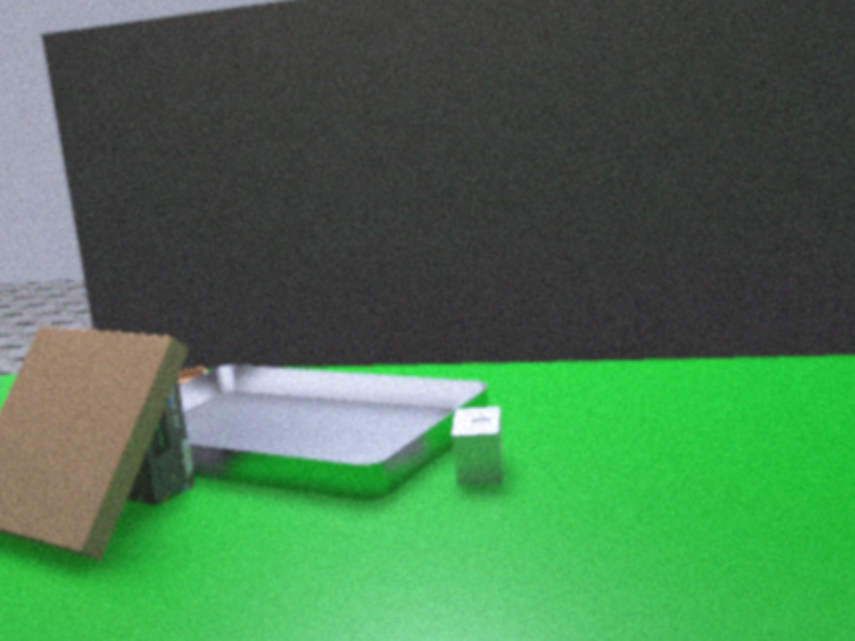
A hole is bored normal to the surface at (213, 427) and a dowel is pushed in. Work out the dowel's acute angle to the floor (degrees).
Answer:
90
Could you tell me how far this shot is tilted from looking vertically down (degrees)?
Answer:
77
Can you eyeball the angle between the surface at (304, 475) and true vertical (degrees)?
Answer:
0
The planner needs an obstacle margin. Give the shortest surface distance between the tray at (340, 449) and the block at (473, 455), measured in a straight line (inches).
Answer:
0.8
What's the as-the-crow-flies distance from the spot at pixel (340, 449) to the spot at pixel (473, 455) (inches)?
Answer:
6.6
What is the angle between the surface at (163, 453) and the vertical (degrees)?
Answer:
0
